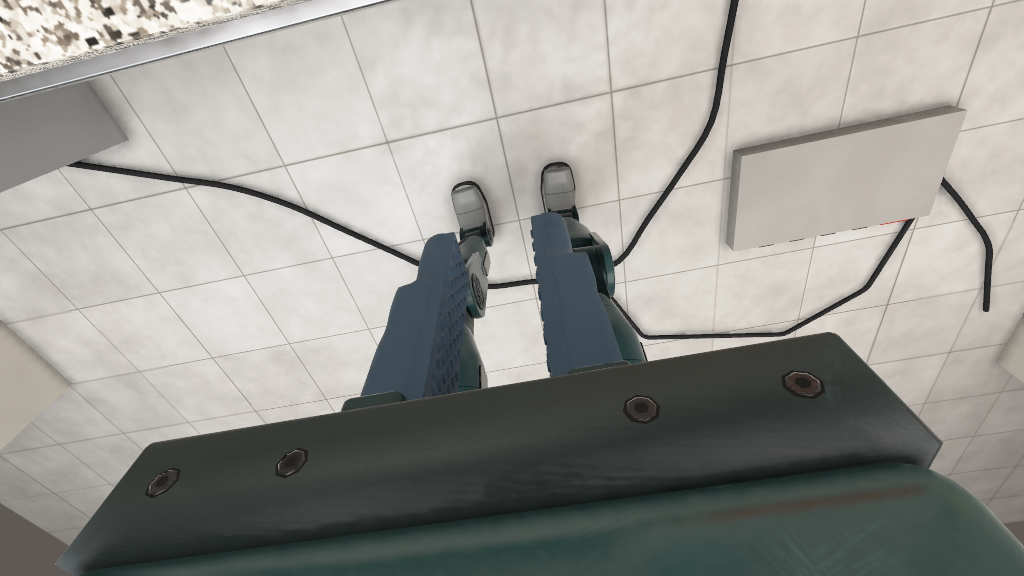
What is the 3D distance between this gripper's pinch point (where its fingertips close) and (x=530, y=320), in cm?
139.0

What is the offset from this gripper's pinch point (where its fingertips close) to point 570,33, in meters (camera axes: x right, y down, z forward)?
(0.144, -0.593, 0.891)

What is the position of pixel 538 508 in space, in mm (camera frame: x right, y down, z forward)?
(3, 26, 53)

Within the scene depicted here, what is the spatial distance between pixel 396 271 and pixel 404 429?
139.1 centimetres

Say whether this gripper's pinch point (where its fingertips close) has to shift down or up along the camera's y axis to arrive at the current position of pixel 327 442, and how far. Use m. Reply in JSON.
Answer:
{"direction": "down", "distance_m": 0.037}

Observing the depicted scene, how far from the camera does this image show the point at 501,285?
142.9cm

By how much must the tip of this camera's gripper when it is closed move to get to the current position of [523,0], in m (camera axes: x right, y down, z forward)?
(0.031, -0.646, 0.852)

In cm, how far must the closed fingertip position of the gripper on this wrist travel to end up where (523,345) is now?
146.6

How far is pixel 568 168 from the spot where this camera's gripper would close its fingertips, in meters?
1.10

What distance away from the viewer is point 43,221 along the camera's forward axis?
1279 mm

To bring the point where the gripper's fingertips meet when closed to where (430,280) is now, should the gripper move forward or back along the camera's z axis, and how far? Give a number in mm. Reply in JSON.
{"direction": "back", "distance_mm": 30}

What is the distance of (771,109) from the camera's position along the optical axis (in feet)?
3.78

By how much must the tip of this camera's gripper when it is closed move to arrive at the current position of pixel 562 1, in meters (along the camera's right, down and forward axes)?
(0.121, -0.646, 0.855)

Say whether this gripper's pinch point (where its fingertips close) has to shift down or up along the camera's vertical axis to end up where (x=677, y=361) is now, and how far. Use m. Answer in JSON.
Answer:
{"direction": "down", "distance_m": 0.025}

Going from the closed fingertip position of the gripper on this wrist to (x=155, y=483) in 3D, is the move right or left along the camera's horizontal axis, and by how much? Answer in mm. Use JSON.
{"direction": "left", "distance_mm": 49}

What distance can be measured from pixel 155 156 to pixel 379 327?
0.79 meters

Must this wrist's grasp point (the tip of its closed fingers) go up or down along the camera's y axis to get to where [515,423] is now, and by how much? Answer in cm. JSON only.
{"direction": "down", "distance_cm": 3.3}

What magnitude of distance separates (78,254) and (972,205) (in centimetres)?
273.2

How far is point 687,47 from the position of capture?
1066 millimetres

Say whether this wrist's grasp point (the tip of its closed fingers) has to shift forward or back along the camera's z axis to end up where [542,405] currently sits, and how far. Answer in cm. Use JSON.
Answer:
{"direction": "back", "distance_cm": 8.9}
